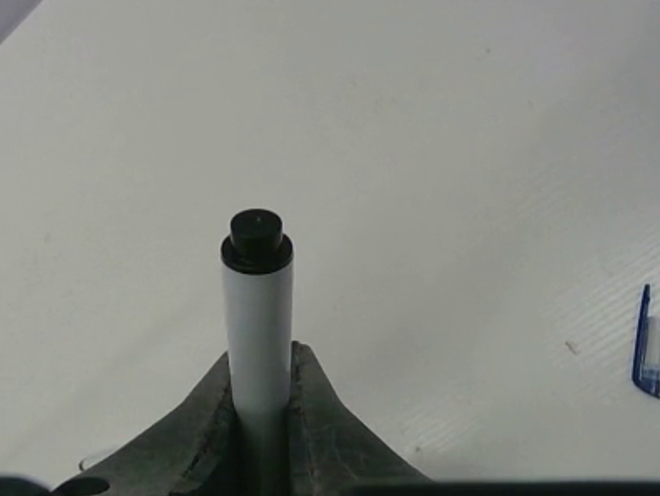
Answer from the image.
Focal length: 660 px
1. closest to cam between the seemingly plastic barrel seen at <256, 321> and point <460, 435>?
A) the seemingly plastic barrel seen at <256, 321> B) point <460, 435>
A
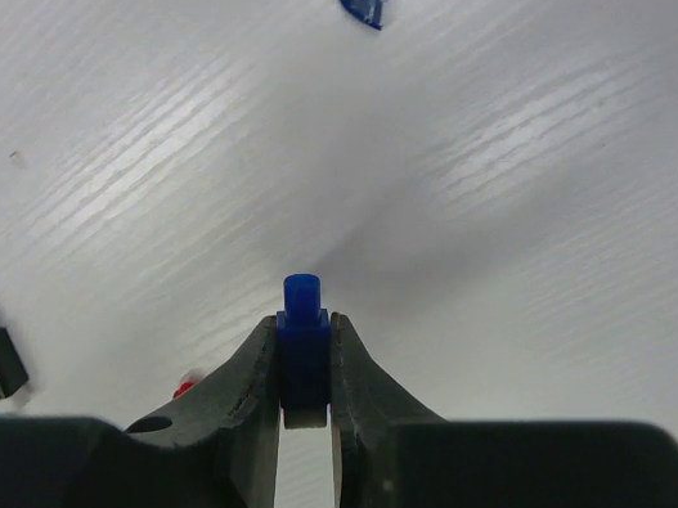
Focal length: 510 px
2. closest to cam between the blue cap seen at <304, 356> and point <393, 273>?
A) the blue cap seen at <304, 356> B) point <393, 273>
A
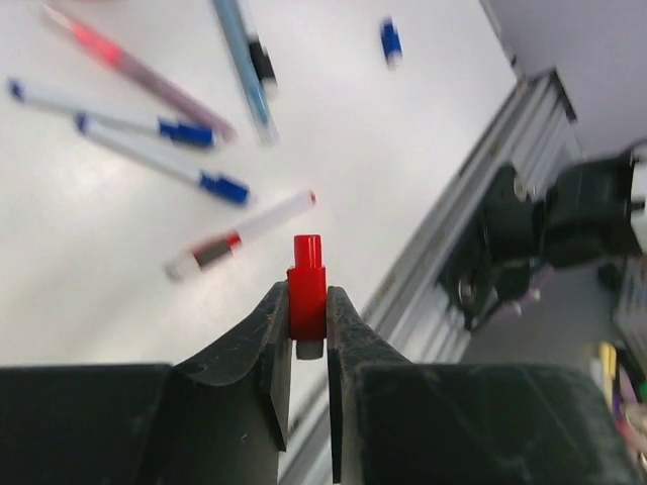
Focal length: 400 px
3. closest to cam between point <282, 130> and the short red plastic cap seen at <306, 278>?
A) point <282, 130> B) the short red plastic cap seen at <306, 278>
B
